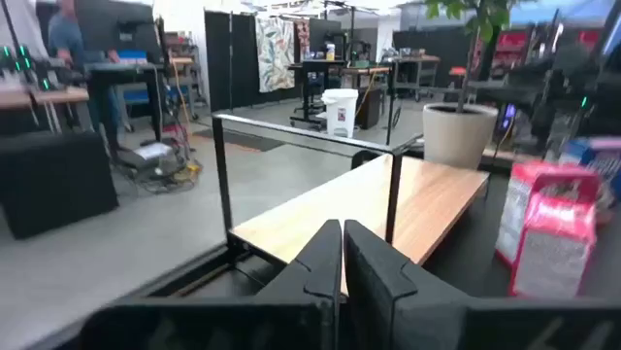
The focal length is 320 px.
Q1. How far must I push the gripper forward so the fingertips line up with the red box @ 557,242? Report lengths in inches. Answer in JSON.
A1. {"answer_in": 7}

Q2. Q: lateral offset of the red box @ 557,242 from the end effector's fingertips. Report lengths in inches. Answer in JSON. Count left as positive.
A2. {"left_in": -9}

